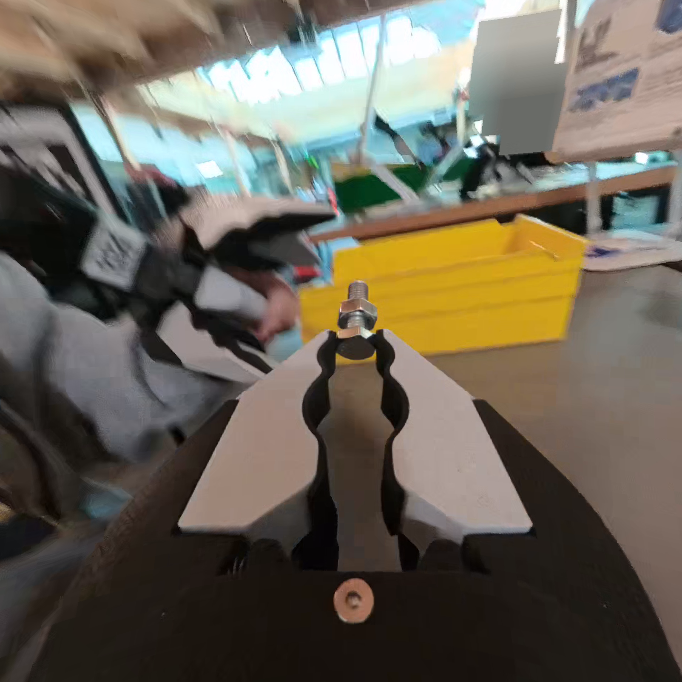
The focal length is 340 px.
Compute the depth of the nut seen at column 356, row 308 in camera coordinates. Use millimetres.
148
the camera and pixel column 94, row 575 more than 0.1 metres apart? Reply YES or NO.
NO
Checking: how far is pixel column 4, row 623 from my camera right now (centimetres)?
20.2
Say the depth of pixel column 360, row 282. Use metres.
0.163
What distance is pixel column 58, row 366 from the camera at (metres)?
0.342
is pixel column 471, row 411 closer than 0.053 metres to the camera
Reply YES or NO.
NO
